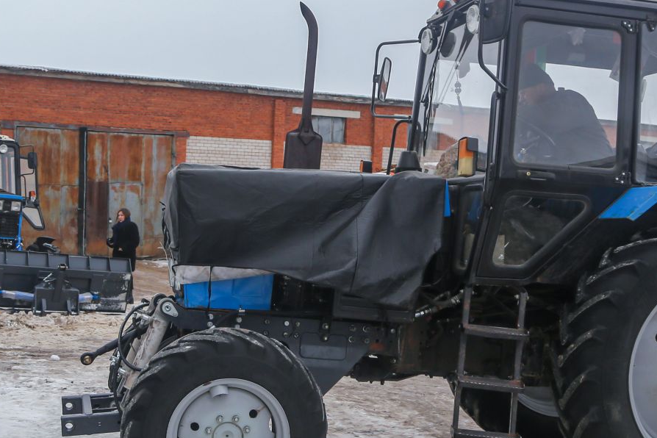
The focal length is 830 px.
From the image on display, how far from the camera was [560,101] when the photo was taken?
450 centimetres

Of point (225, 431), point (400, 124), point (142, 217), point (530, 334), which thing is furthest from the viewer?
point (142, 217)

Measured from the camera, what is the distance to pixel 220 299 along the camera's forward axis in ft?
14.0

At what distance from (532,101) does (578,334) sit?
1192mm

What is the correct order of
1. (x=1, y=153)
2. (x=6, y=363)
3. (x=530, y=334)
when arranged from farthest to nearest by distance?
(x=1, y=153)
(x=6, y=363)
(x=530, y=334)

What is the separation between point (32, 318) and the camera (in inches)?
385

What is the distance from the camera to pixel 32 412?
5650mm

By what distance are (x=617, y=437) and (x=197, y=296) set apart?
216cm

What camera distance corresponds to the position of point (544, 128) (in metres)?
4.43

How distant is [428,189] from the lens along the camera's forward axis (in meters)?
4.18

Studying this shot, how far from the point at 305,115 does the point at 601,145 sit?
1.54 metres

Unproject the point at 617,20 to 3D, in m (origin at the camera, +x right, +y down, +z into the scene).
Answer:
(1.50, -1.04, 4.58)

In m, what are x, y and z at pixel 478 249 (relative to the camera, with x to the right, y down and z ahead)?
(0.73, 0.15, 4.27)

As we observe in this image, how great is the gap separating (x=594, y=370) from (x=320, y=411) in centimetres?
134

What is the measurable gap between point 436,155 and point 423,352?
120 centimetres

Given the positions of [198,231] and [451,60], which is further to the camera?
[451,60]

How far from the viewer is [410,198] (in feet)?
13.6

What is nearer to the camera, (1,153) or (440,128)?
(440,128)

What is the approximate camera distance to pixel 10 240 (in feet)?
40.0

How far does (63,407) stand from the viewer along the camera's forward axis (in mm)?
4398

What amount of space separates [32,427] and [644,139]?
4086mm

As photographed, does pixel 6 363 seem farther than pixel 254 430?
Yes

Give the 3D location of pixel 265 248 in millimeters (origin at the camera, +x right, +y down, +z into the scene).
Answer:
(-314, 146, 4055)
